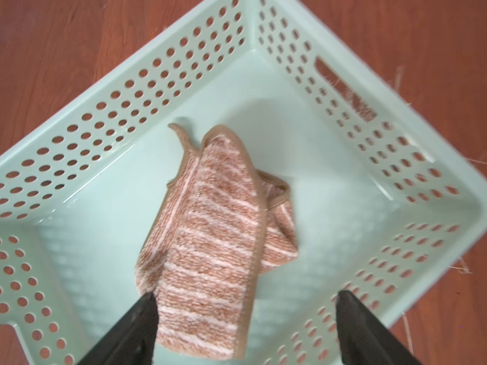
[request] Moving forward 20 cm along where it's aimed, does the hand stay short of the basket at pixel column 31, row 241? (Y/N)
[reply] N
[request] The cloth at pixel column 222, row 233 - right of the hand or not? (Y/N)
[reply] N
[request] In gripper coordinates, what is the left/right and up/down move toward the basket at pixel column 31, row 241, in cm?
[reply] left: 23.1 cm; down: 8.3 cm
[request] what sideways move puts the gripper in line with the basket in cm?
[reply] left: 23.1 cm
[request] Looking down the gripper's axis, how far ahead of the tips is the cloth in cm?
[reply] 9.4 cm
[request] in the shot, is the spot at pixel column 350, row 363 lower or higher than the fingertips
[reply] lower
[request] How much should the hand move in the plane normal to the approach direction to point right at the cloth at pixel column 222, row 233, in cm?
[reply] left: 2.7 cm; down: 4.4 cm
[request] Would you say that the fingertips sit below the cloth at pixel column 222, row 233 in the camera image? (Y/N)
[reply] Y
